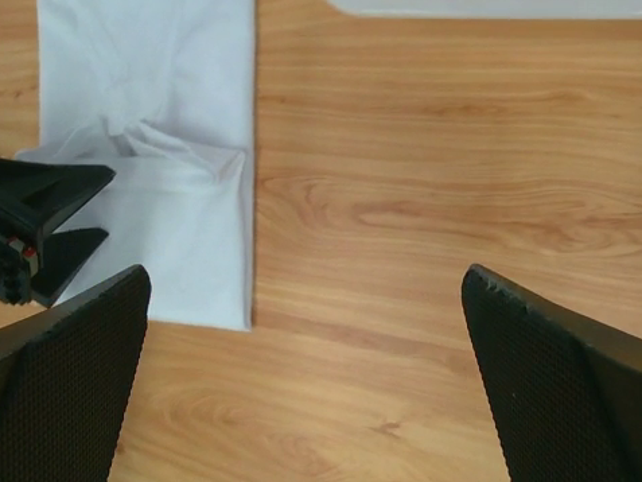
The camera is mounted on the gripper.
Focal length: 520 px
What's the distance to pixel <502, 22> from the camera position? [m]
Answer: 0.349m.
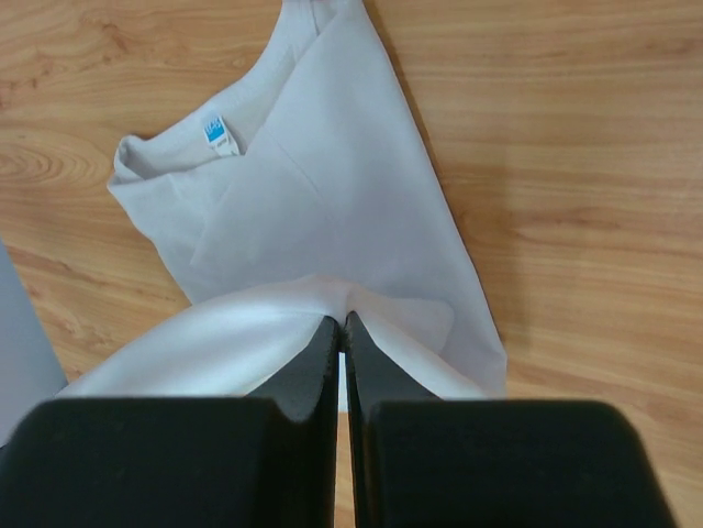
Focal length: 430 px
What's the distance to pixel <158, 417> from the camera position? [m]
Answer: 0.033m.
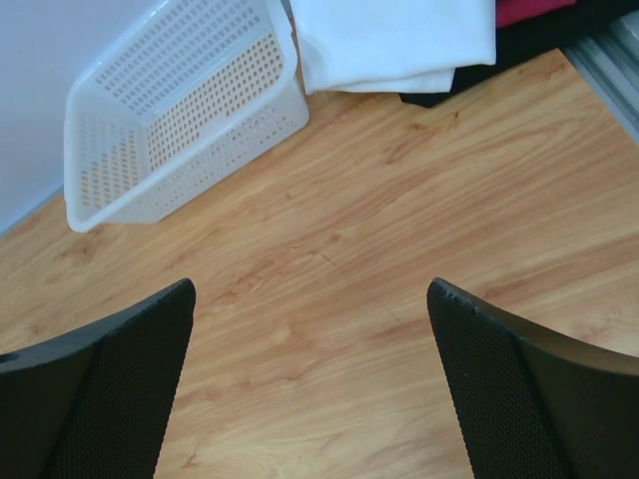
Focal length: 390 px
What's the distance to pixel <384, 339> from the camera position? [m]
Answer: 0.354m.
